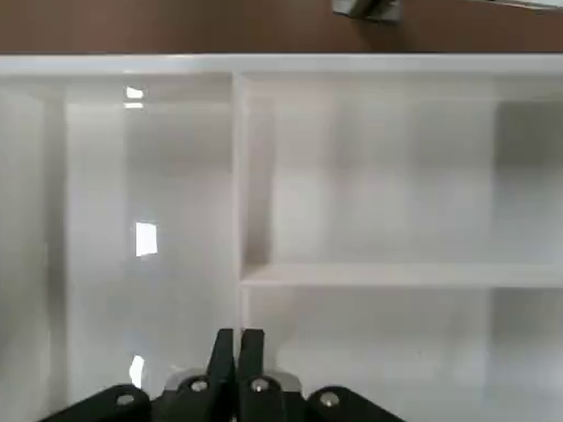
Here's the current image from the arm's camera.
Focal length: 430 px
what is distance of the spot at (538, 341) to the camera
I'd say 17.6 centimetres.

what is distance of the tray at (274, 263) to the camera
I'd say 17.2 centimetres.

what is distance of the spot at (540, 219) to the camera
I'd say 17.4 centimetres.

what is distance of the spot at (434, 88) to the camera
I'd say 16.1 centimetres.

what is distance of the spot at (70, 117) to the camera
I'd say 16.5 centimetres.

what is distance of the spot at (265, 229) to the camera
I'd say 17.1 centimetres.

